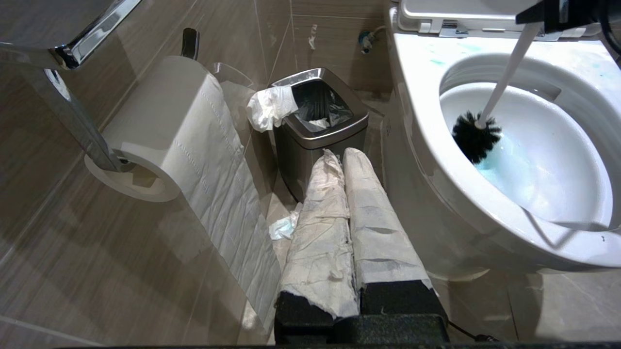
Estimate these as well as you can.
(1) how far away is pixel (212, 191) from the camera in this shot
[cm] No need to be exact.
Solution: It's 28 cm away.
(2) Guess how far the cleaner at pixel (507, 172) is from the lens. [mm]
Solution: 636 mm from the camera.
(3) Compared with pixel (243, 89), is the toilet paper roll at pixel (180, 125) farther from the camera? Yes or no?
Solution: No.
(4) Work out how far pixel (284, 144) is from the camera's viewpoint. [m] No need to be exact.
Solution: About 0.75 m from the camera.
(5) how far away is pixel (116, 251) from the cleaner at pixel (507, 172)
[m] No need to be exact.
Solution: It's about 0.68 m.
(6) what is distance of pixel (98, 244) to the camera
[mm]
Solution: Roughly 279 mm.
